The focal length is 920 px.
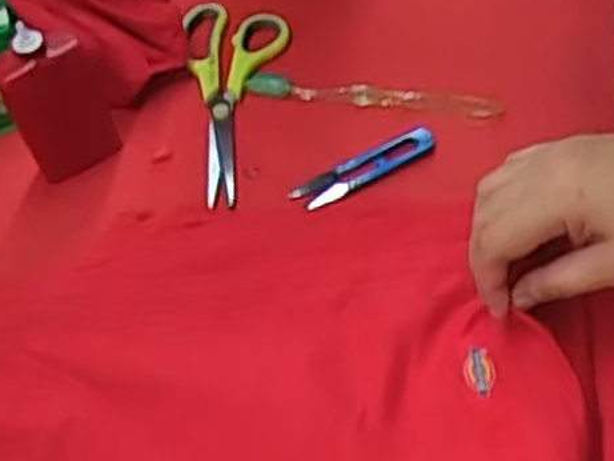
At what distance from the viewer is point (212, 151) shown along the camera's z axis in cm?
64.6

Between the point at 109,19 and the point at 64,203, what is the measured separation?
136 mm

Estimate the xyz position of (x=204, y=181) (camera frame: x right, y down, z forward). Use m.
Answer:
(-0.066, -0.032, 0.629)

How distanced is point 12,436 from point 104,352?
0.217ft

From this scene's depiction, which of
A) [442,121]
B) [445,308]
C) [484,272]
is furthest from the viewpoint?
[442,121]

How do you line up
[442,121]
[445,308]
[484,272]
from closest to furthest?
[484,272], [445,308], [442,121]

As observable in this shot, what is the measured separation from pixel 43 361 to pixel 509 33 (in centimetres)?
40.3

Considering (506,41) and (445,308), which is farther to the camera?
(506,41)

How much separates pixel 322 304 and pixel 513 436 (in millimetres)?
139

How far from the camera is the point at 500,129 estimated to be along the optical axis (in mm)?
641

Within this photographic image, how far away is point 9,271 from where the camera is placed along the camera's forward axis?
595mm

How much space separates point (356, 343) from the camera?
537 mm

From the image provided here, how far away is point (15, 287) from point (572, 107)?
0.392 meters

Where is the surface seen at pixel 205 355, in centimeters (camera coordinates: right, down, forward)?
(-5.7, 7.2, 54.2)

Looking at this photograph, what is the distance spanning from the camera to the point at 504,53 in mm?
676

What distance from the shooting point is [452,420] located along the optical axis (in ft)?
1.644

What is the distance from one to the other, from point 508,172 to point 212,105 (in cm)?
25.1

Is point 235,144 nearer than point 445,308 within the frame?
No

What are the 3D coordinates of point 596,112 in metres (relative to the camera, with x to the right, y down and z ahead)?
(0.209, -0.085, 0.647)

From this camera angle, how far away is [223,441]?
50.8 cm

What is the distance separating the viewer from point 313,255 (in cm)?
57.8

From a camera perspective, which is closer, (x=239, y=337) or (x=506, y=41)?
(x=239, y=337)

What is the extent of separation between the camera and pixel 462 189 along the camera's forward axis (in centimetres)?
59.7
